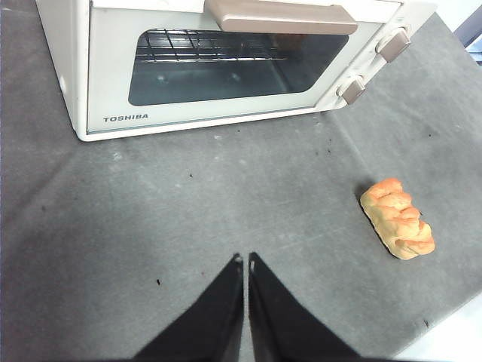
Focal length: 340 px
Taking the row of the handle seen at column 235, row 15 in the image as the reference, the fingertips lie below it.
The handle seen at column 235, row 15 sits 17.2 centimetres from the gripper's fingertips.
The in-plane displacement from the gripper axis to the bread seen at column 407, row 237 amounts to 19.9 centimetres right and 14.2 centimetres down.
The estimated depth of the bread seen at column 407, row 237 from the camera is 42.5 centimetres.
